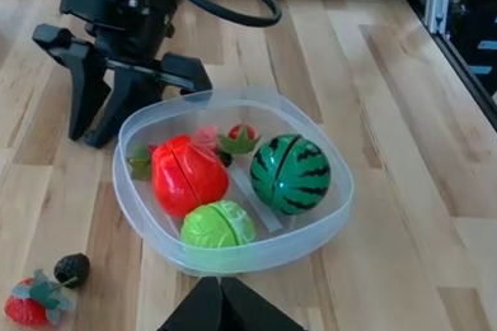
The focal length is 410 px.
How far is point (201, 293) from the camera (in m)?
0.094
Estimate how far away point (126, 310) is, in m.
0.293
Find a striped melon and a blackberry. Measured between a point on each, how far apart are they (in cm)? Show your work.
Striped melon: at (291, 176), depth ≈ 30.1 cm
Blackberry: at (71, 268), depth ≈ 29.4 cm
Offset in the image plane ≈ 17.2 cm
Depth offset = 30.1 - 29.4 = 0.7 cm
Distance = sqrt(offset in the image plane^2 + depth offset^2) = sqrt(17.2^2 + 0.7^2) = 17.2 cm
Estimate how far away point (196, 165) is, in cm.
30.7
